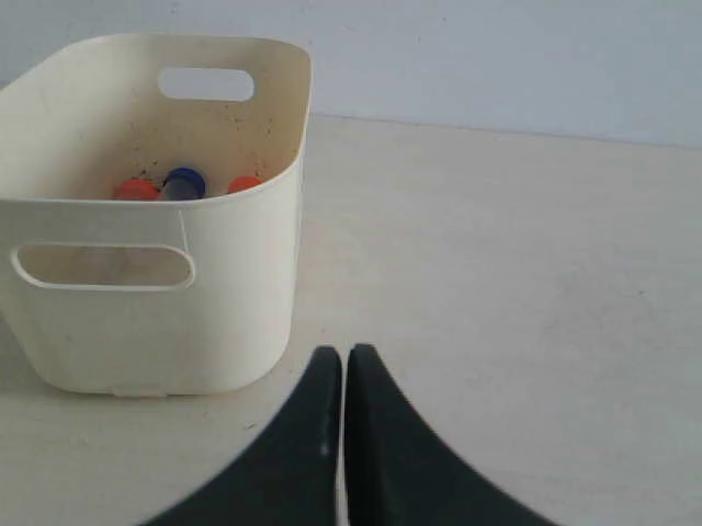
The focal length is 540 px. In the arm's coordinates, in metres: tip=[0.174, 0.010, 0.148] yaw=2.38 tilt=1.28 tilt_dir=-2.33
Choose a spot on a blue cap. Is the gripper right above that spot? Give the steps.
Blue cap: at (187, 175)
Spot straight below the gripper: below the image
Error right in the image ≈ -0.136 m
Error up in the image ≈ 0.334 m
Image right, in the arm's axes = (cos(yaw), sin(yaw)) = (cos(2.38), sin(2.38)) = (-0.724, 0.690)
Image up, in the arm's axes = (-sin(yaw), cos(yaw)) = (-0.690, -0.724)
Move = error right × image right + error up × image up = -0.136 × (-0.724, 0.690) + 0.334 × (-0.690, -0.724) = (-0.132, -0.336) m
Target = tip + move = (0.174, 0.010) + (-0.132, -0.336) = (0.042, -0.326) m
Length of the move = √((-0.132)² + (-0.336)²) = 0.361 m
Lined up (within 0.02 m)? 0.361 ≥ 0.02, so no
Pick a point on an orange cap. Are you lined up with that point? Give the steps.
Orange cap: at (137, 190)
Spot straight below the gripper: below the image
Error right in the image ≈ -0.174 m
Error up in the image ≈ 0.316 m
Image right, in the arm's axes = (cos(yaw), sin(yaw)) = (cos(2.38), sin(2.38)) = (-0.724, 0.690)
Image up, in the arm's axes = (-sin(yaw), cos(yaw)) = (-0.690, -0.724)
Move = error right × image right + error up × image up = -0.174 × (-0.724, 0.690) + 0.316 × (-0.690, -0.724) = (-0.092, -0.349) m
Target = tip + move = (0.174, 0.010) + (-0.092, -0.349) = (0.082, -0.339) m
Length of the move = √((-0.092)² + (-0.349)²) = 0.361 m
Lined up (within 0.02 m)? 0.361 ≥ 0.02, so no
